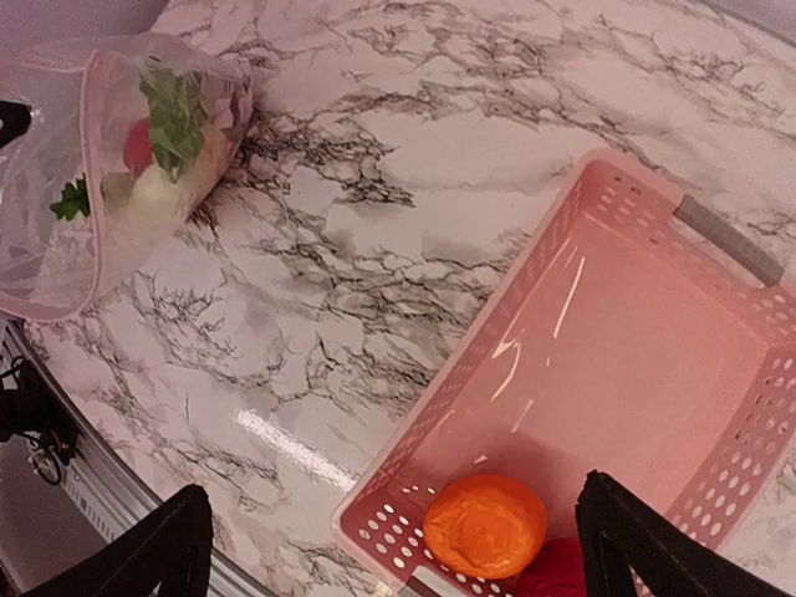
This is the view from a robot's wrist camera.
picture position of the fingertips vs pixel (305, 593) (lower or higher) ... higher
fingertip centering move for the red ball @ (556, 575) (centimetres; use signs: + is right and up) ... 10.4, -16.2
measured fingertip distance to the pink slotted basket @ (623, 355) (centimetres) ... 24.6
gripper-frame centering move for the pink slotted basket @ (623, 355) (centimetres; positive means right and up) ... 16.9, -7.1
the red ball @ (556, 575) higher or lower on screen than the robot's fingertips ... lower
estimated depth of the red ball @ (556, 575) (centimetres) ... 21.3
